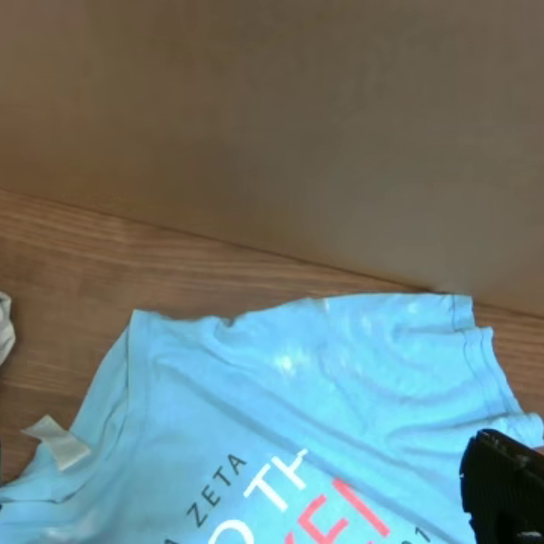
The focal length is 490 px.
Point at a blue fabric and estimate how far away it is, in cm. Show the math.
Pixel: (278, 422)
Opposite edges: (76, 419), (540, 419)
Apparent span = 540 - 76 = 464 px
Actual span ≈ 39.1 cm
Depth = focal length × actual span / apparent span = 490 × 39.1 / 464 = 41.3 cm
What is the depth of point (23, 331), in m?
0.408
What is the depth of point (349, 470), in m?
0.396
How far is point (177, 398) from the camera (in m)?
0.393
